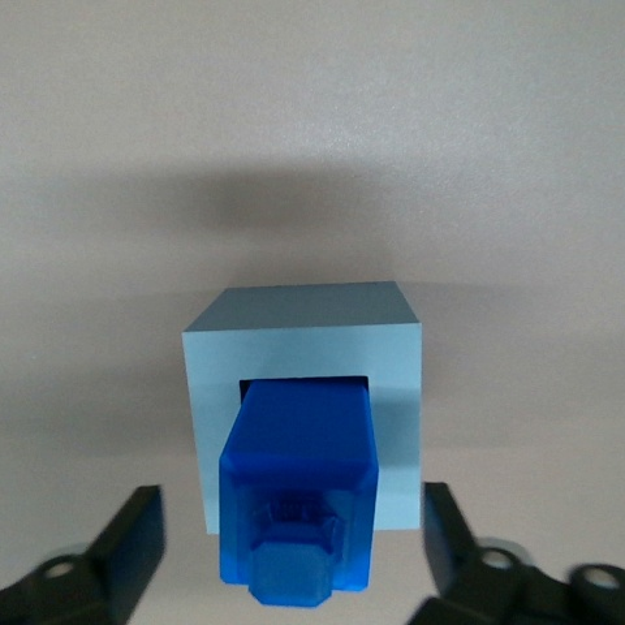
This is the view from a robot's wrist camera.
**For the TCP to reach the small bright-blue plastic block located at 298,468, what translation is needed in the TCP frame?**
0.1 cm to the right, 1.0 cm up, 0.9 cm back

